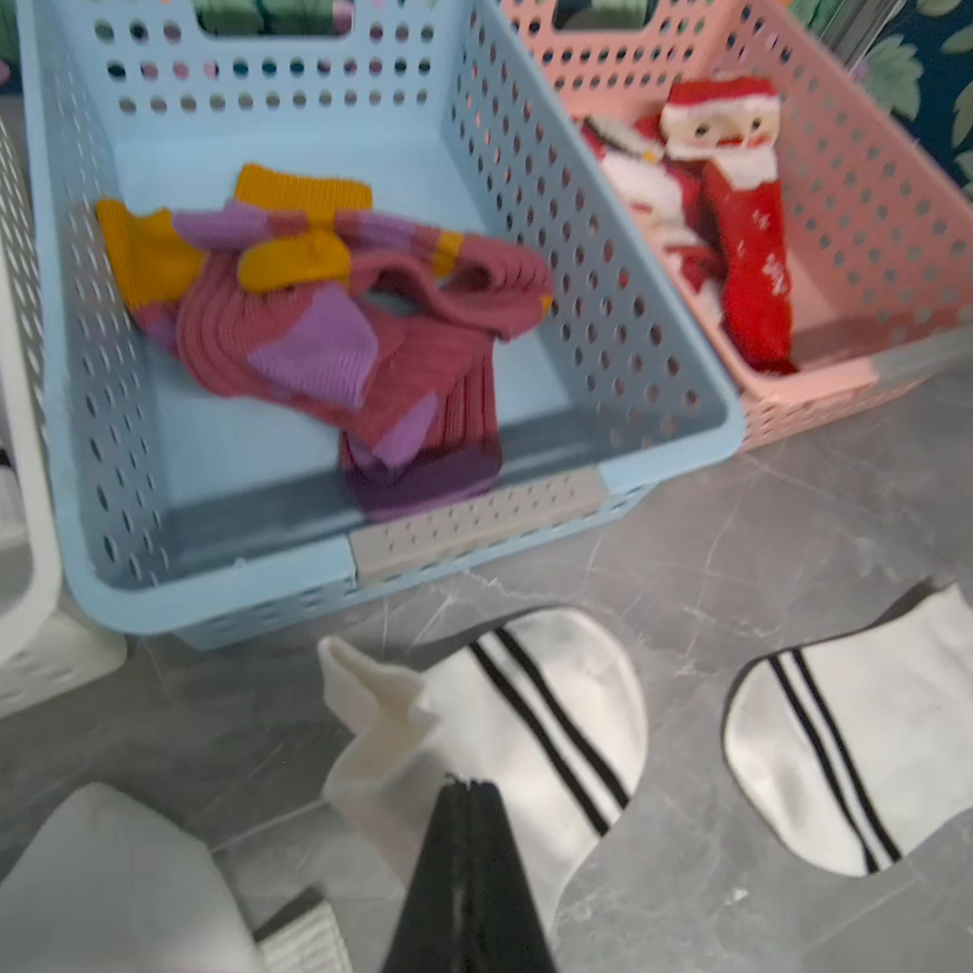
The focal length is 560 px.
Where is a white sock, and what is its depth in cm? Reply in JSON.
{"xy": [894, 725], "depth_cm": 25.4}
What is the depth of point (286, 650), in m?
0.217
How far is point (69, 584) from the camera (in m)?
0.135
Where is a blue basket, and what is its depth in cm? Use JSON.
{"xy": [217, 540], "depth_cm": 22.7}
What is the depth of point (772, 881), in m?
0.217
